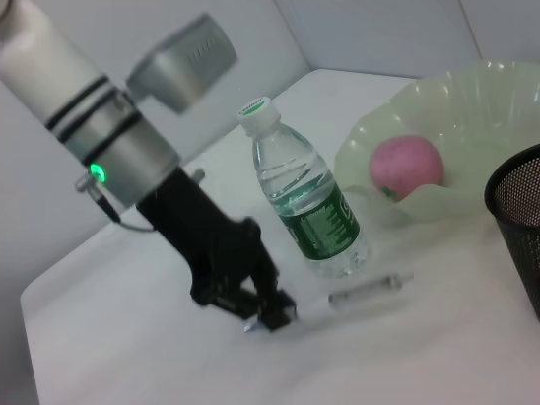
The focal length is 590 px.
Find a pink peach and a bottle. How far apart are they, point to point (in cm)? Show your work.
Pink peach: at (406, 166), depth ≈ 55.0 cm
Bottle: at (303, 194), depth ≈ 50.8 cm
Gap in the image plane ≈ 10.2 cm
Depth gap = 55.0 - 50.8 = 4.2 cm
Total distance = √(gap in the image plane² + depth gap²) = √(10.2² + 4.2²) = 11.0 cm
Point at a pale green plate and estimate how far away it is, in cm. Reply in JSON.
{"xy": [461, 128], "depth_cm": 63.1}
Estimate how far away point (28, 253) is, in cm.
91.6
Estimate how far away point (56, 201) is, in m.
0.916
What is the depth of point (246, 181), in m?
0.811
